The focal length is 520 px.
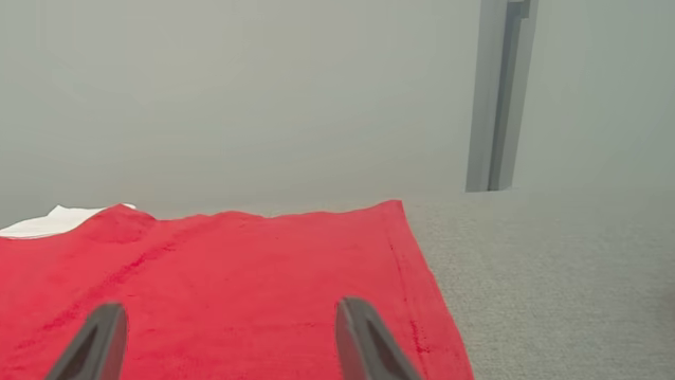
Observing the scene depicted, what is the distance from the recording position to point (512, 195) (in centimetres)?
49.4

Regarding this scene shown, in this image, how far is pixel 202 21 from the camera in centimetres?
71.3

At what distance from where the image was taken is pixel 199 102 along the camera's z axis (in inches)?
29.55

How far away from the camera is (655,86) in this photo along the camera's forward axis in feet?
2.516

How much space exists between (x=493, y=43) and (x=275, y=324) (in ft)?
1.835

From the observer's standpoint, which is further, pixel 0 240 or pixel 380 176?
pixel 380 176

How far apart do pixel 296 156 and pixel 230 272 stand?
44.3 cm

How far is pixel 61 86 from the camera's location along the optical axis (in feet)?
2.408

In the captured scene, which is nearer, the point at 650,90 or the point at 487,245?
the point at 487,245

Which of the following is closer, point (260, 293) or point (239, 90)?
point (260, 293)

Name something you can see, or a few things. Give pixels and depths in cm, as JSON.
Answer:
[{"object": "garment", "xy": [170, 375], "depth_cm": 25.5}]

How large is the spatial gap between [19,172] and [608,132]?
33.75 inches

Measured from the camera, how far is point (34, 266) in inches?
14.47

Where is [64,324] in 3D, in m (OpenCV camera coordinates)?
(-0.168, 0.082, 0.293)

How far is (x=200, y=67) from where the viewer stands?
73.3 centimetres

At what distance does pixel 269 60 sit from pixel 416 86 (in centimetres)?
19.7

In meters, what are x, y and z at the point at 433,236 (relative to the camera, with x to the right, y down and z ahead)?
(0.069, 0.036, 0.415)

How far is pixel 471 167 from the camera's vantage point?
802 millimetres
